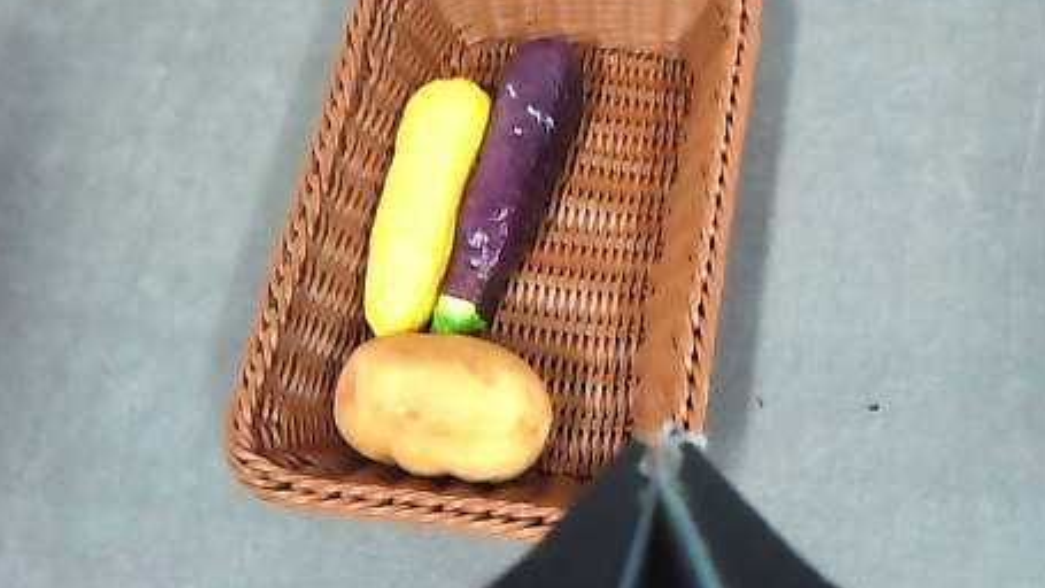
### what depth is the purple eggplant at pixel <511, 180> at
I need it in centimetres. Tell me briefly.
That's 48.1 centimeters.

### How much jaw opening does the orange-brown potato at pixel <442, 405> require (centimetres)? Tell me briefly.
5.9 centimeters

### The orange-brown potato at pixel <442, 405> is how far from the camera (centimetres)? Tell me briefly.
Maybe 42.2 centimeters.

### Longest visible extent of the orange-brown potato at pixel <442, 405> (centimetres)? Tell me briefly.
9.2 centimeters or so.

